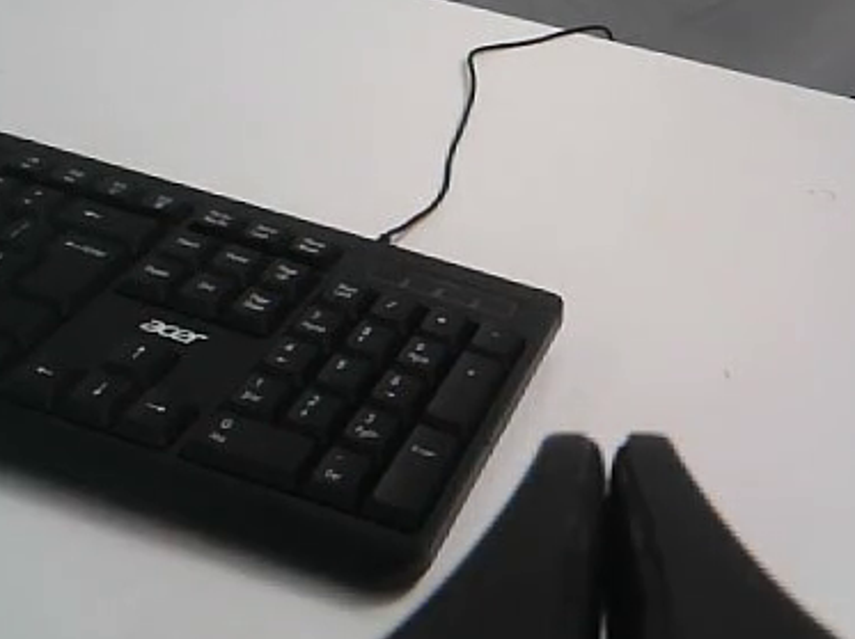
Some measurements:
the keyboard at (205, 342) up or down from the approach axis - Down
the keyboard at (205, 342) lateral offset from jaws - Left by 5 inches
